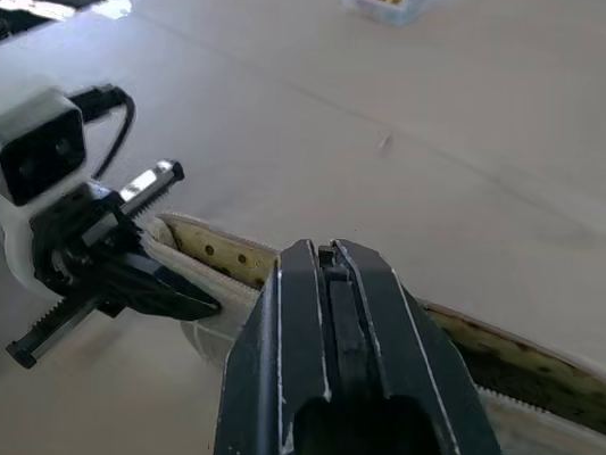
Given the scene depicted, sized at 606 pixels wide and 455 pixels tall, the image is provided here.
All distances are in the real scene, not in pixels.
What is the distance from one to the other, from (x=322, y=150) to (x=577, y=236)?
19.3 cm

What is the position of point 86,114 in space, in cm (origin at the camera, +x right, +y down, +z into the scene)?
(-11.3, -5.9, 22.5)

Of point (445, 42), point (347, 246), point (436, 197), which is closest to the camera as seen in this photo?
point (347, 246)

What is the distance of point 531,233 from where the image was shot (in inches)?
12.17

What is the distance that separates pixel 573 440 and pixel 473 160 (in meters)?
0.29

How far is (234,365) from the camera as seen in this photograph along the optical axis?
65 mm

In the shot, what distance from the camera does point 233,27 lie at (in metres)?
0.55

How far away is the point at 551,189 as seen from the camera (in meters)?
0.34

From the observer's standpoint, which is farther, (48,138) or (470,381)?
(48,138)

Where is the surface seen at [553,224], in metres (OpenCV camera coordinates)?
(0.170, -0.002, 0.314)

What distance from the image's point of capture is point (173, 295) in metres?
0.19

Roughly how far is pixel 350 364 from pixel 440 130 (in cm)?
35.6

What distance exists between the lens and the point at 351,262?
84 mm

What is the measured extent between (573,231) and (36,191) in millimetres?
325

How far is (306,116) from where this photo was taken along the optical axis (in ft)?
1.35

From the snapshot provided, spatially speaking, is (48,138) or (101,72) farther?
(101,72)

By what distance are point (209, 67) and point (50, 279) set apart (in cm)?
33.5

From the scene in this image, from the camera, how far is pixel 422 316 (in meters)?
0.07

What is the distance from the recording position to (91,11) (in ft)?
2.04

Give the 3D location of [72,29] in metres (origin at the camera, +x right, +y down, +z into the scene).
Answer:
(-0.318, -0.274, 0.586)

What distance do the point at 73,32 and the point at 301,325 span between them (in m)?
0.66

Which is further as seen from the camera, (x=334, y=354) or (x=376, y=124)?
(x=376, y=124)

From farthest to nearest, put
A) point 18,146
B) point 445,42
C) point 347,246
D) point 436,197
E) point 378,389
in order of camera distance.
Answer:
point 445,42, point 436,197, point 18,146, point 347,246, point 378,389
